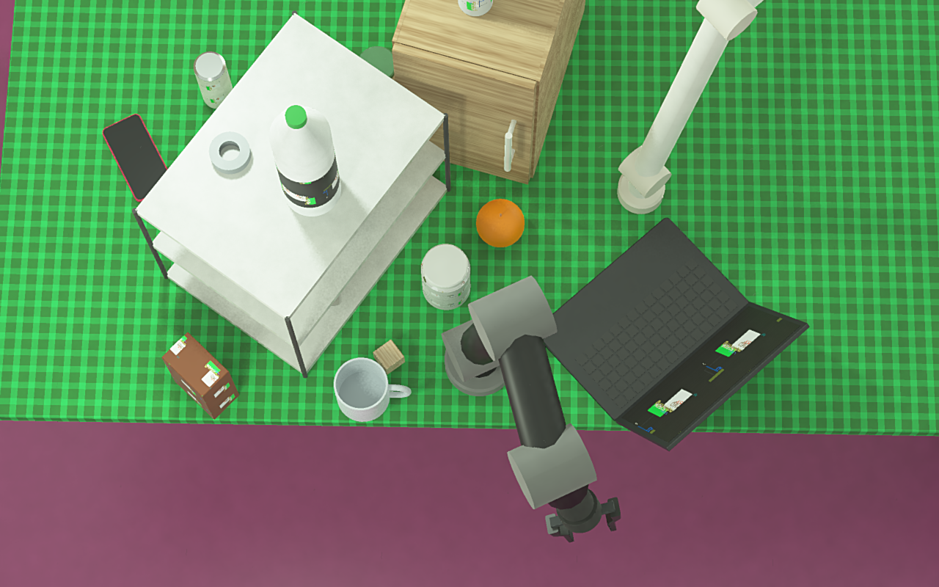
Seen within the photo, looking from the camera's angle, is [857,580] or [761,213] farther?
[857,580]

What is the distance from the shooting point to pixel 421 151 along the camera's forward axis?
11.402 feet

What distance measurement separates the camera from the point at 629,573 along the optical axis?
4.335 meters

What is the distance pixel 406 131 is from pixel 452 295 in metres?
0.326

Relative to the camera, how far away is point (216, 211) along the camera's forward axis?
128.84 inches

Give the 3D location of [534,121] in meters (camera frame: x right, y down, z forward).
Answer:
(0.102, -0.271, 3.399)

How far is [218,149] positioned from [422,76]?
331 mm

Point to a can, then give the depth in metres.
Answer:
(212,78), 3.563 metres

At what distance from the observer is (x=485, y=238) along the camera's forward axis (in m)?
3.575

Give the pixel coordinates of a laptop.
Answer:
[665, 337]

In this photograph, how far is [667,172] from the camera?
3522mm

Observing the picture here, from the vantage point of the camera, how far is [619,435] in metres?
4.415

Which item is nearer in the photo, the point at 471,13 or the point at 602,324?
the point at 471,13

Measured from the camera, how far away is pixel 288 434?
14.497ft

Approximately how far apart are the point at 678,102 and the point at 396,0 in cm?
66.9

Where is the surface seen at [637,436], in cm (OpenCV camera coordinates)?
(34.4, 29.3, 441.4)

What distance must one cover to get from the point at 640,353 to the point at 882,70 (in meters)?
0.660

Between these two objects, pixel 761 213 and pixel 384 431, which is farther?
pixel 384 431

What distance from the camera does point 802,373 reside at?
3.555 meters
